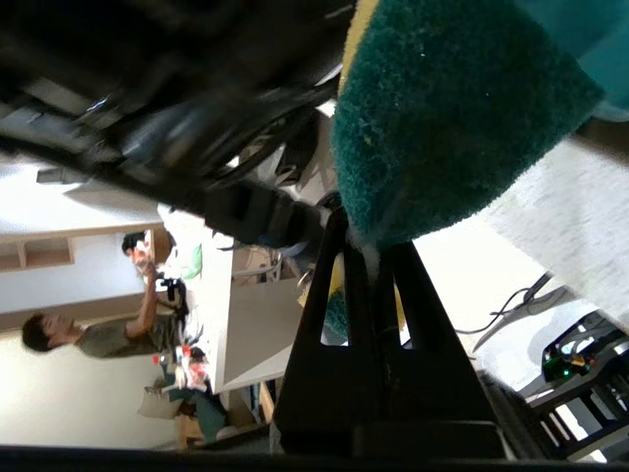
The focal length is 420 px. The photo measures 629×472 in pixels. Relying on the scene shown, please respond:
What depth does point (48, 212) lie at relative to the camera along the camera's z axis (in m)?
2.909

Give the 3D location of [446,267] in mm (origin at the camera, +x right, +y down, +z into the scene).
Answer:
(513, 125, 1634)

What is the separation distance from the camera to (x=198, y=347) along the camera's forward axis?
5.656ft

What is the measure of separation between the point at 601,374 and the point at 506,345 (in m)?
0.285

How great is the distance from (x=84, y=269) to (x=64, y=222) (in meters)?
1.799

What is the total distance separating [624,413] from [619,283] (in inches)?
30.51

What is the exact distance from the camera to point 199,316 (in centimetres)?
174.2

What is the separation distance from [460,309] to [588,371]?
1.850 ft

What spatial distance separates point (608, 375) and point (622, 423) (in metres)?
0.100

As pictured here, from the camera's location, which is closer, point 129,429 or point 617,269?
point 617,269

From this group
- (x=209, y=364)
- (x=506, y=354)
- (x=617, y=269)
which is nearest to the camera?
(x=617, y=269)

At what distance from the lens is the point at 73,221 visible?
297.7cm

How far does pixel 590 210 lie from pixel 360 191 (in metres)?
0.275

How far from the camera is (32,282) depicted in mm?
4183

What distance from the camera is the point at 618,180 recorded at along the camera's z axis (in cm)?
27.9

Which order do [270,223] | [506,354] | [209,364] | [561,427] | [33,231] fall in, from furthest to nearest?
[33,231], [209,364], [506,354], [561,427], [270,223]

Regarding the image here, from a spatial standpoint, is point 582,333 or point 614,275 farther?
point 582,333

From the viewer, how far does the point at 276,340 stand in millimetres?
2068

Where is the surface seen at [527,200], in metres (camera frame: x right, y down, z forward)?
(0.176, -0.029, 0.344)

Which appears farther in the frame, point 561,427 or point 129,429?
point 129,429

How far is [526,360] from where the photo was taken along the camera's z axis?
1.101 metres

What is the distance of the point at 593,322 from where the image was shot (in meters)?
0.933

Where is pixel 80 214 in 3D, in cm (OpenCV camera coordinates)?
(-165.3, -15.0, 300.4)
